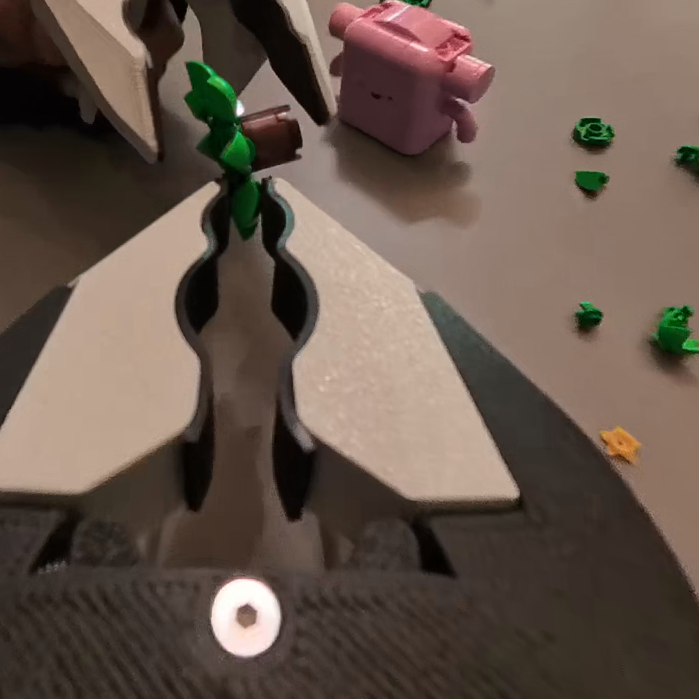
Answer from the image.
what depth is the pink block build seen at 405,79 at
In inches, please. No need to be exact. 8 inches
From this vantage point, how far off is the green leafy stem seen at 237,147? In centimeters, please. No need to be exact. 13 centimeters
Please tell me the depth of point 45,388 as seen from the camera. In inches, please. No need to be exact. 3 inches
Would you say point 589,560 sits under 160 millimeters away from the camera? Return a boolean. true
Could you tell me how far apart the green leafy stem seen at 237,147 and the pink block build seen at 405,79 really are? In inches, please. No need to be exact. 4 inches
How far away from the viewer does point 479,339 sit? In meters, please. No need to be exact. 0.09 meters
